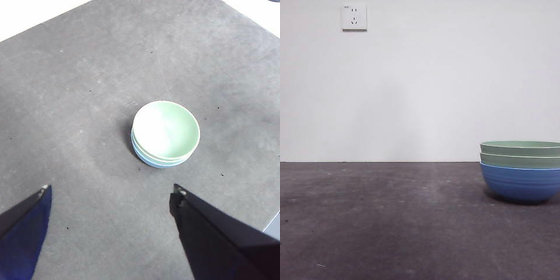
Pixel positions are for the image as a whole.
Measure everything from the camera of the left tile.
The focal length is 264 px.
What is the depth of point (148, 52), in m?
0.767
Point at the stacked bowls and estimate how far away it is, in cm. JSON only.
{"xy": [166, 134], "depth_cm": 63.2}
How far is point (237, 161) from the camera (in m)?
0.609
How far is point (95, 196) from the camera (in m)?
0.544
